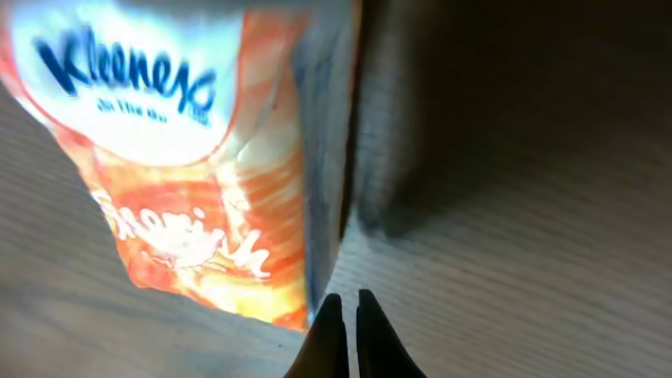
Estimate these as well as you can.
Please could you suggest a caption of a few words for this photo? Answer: Kleenex tissue pack near a gripper
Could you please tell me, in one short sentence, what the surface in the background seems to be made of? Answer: It seems to be made of wood or a wood-look material.
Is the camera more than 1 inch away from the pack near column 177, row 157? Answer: Yes.
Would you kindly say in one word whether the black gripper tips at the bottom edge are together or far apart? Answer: Together
